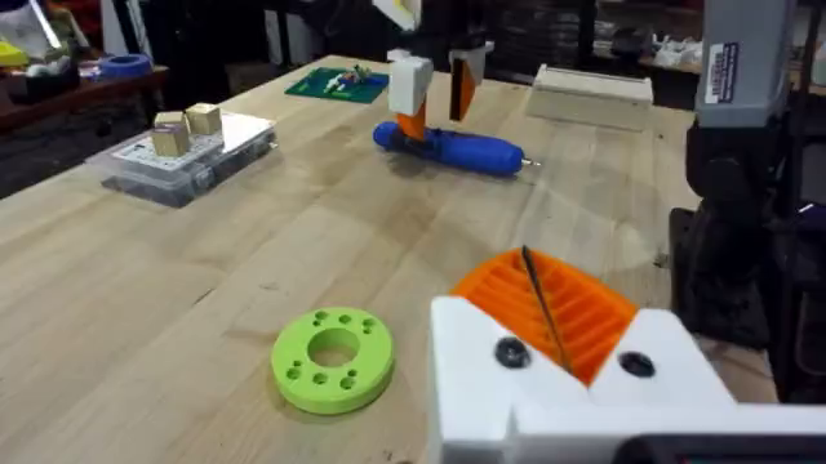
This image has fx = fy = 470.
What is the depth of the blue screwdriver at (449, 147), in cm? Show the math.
Physical size ≈ 23.3 cm
Edges: (373, 134), (538, 164)
Apparent size = √((538 - 373)² + (164 - 134)²) = 168 px
Distance from the camera = focal length · physical size / apparent size = 470 · 23.3 / 168 = 65.2 cm
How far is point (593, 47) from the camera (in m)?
1.753
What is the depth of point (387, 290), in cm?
42.8
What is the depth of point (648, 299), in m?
0.430
